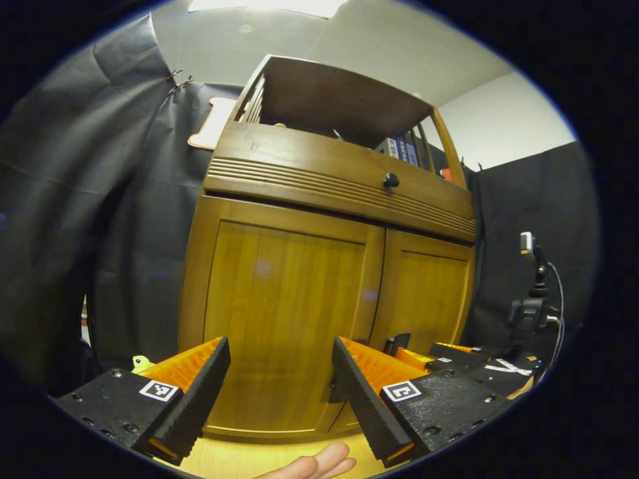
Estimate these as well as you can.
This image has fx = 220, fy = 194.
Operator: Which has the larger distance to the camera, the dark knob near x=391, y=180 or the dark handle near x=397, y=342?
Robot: It's the dark knob.
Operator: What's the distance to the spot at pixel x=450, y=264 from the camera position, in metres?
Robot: Estimated at 0.357 m.
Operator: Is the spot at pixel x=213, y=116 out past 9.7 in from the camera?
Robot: yes
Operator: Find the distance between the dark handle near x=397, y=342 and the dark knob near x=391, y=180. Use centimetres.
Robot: 27.6 cm or so.
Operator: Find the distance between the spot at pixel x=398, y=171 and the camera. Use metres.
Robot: 0.345 m from the camera.
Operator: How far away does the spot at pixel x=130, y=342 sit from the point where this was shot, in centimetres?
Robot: I'd say 41.6 cm.
